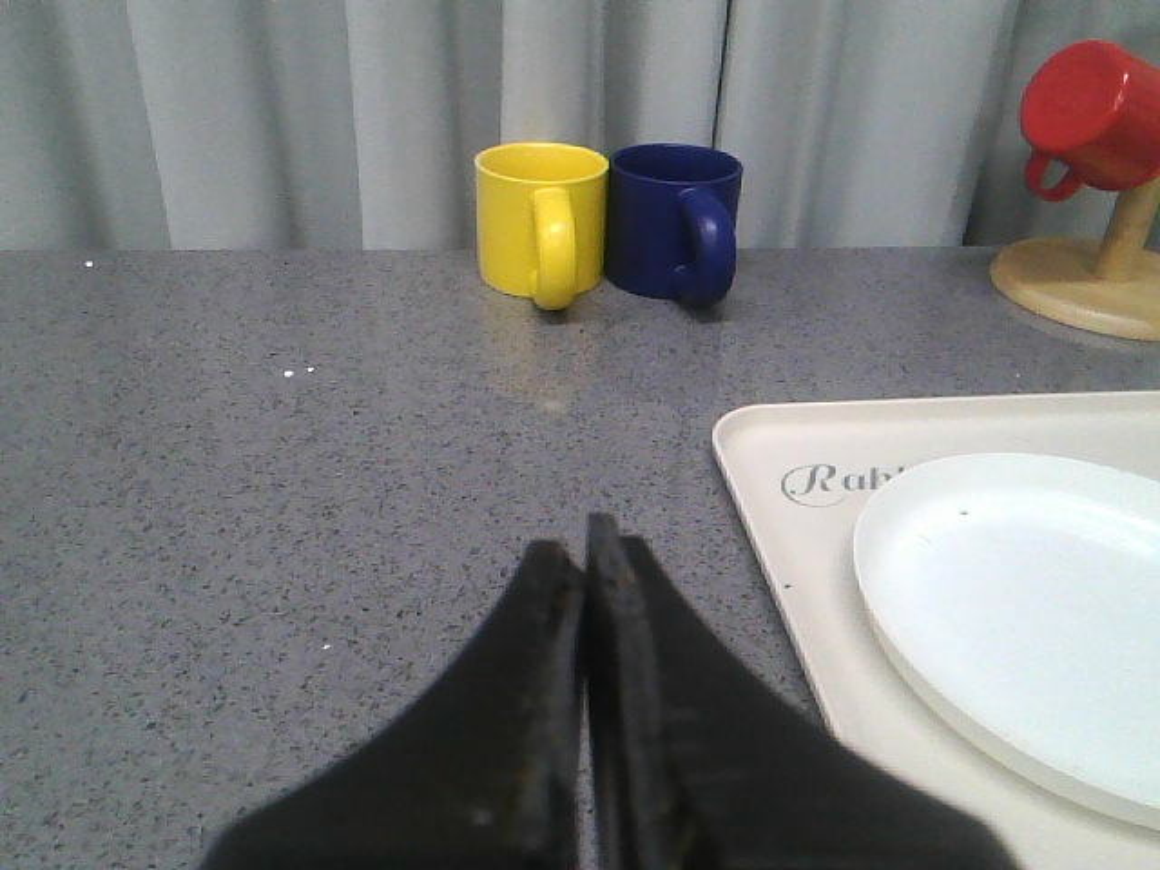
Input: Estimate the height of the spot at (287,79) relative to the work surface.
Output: 11.2 cm
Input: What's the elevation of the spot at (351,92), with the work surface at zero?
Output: 10.6 cm
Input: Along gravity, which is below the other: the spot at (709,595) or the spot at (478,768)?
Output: the spot at (709,595)
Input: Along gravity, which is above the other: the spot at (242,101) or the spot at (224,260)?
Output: the spot at (242,101)
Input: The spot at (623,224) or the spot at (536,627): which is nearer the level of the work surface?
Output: the spot at (623,224)
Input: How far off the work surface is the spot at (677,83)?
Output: 11.9 cm
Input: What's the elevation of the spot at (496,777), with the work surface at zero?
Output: 19.2 cm
